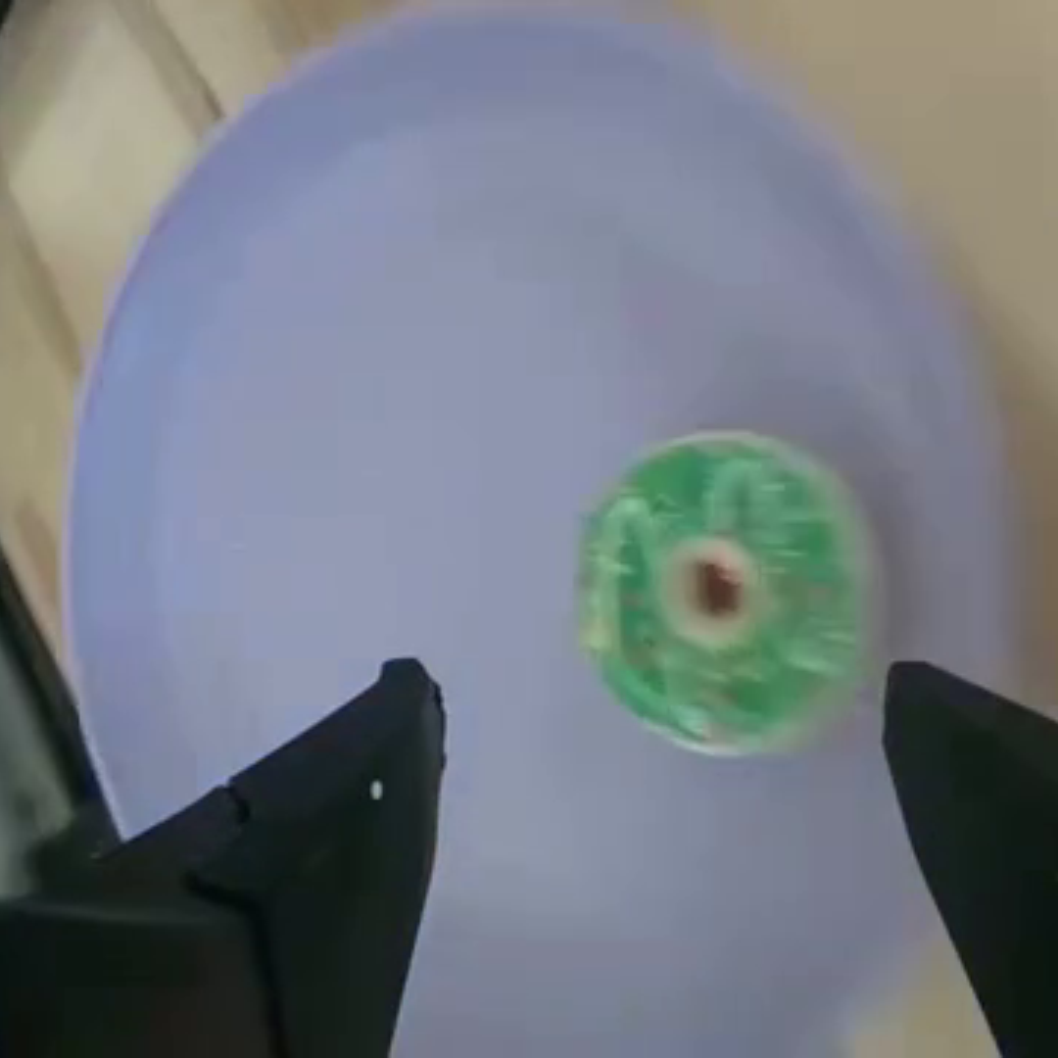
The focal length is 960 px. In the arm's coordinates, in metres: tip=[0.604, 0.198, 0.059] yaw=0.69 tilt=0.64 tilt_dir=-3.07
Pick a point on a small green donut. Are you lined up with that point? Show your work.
Small green donut: pixel (727, 589)
Going straight down, the gripper lands at: (787, 655)
Error right in the image ≈ -0.009 m
Error up in the image ≈ 0.009 m
Image right, in the arm's axes = (cos(yaw), sin(yaw)) = (cos(0.69), sin(0.69)) = (0.771, 0.637)
Image up, in the arm's axes = (-sin(yaw), cos(yaw)) = (-0.637, 0.771)
Move = error right * image right + error up * image up = -0.009 * (0.771, 0.637) + 0.009 * (-0.637, 0.771) = (-0.013, 0.001) m
Goal = tip + move = (0.604, 0.198) + (-0.013, 0.001) = (0.591, 0.199) m
Distance to move = sqrt((-0.013)^2 + 0.001^2) = 0.013 m
Lined up (within 0.02 m)? 0.013 < 0.02, so yes
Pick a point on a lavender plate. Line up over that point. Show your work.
Lavender plate: pixel (368, 442)
Going straight down, the gripper lands at: (787, 655)
Error right in the image ≈ -0.089 m
Error up in the image ≈ 0.036 m
Image right, in the arm's axes = (cos(yaw), sin(yaw)) = (cos(0.69), sin(0.69)) = (0.771, 0.637)
Image up, in the arm's axes = (-sin(yaw), cos(yaw)) = (-0.637, 0.771)
Move = error right * image right + error up * image up = -0.089 * (0.771, 0.637) + 0.036 * (-0.637, 0.771) = (-0.092, -0.029) m
Goal = tip + move = (0.604, 0.198) + (-0.092, -0.029) = (0.512, 0.169) m
Distance to move = sqrt((-0.092)^2 + (-0.029)^2) = 0.096 m
Already lined up (within 0.02 m)? 0.096 >= 0.02, so no
